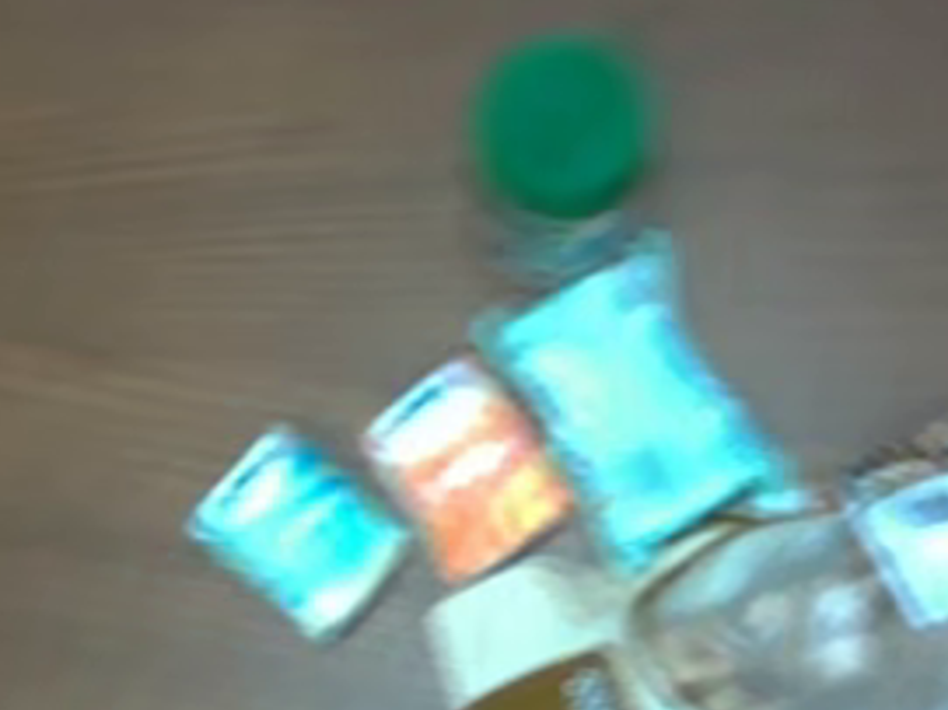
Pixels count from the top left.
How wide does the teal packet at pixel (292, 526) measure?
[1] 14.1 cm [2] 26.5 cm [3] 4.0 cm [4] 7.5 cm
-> 4
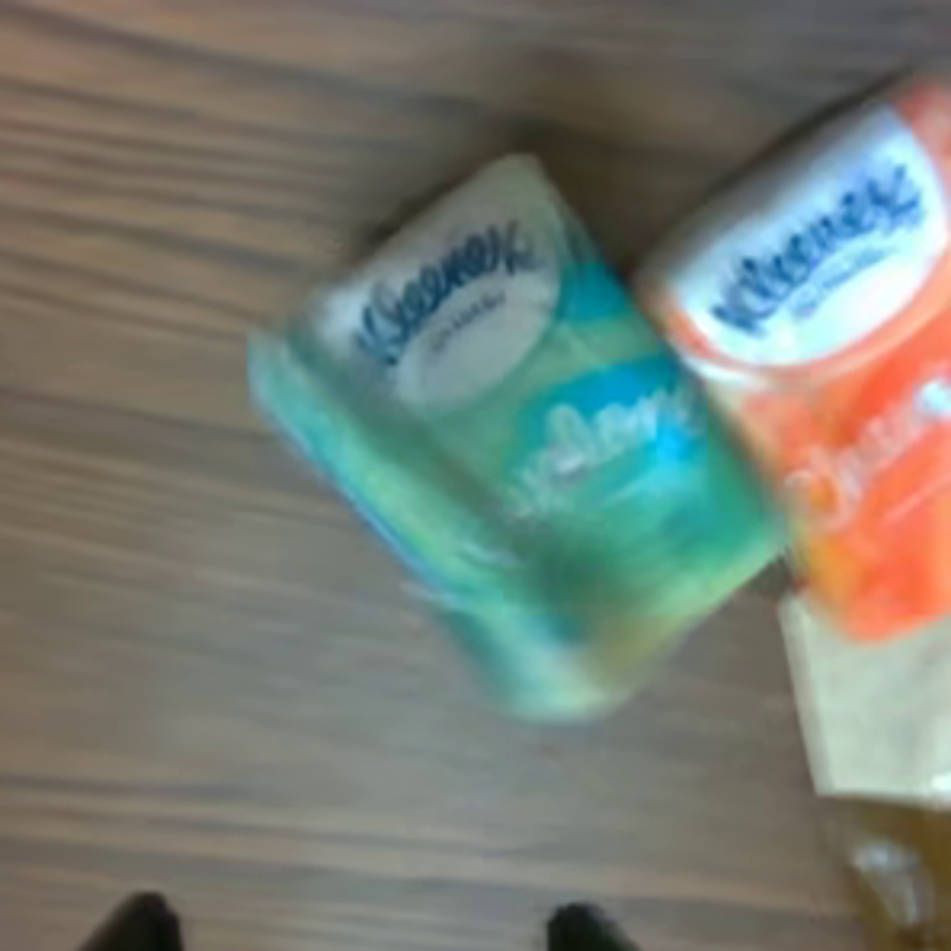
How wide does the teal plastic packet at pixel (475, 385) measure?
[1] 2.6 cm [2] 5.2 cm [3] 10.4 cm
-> 2
